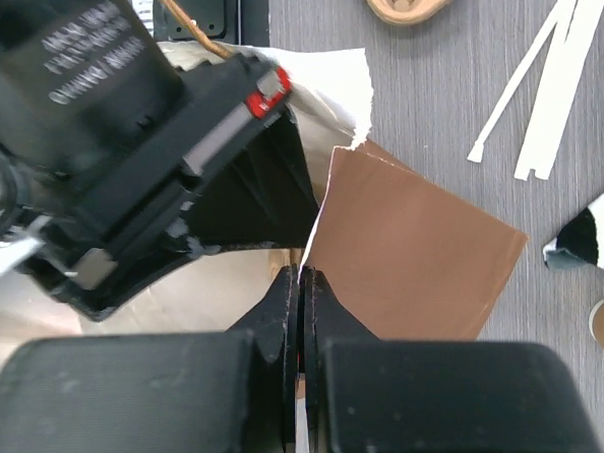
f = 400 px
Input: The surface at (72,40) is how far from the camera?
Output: 100 millimeters
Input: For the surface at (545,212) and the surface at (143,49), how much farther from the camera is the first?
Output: 306 millimeters
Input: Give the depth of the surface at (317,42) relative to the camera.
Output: 454 millimeters
